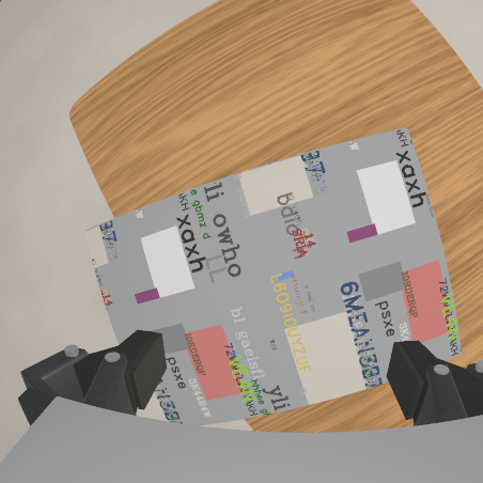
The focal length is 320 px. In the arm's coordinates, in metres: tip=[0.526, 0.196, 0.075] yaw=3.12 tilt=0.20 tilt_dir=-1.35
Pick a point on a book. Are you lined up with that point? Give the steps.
Book: pixel (281, 280)
Where the gripper would land: (285, 310)
Error right in the image ≈ -0.002 m
Error up in the image ≈ 0.017 m
Image right, in the arm's axes = (cos(yaw), sin(yaw)) = (cos(3.12), sin(3.12)) = (-1.000, 0.022)
Image up, in the arm's axes = (-sin(yaw), cos(yaw)) = (-0.022, -1.000)
Move = error right × image right + error up × image up = -0.002 × (-1.000, 0.022) + 0.017 × (-0.022, -1.000) = (0.002, -0.017) m
Target = tip + move = (0.526, 0.196) + (0.002, -0.017) = (0.528, 0.179) m
Distance to move = √(0.002² + (-0.017)²) = 0.017 m
Lined up (within 0.02 m)? 0.017 < 0.02, so yes
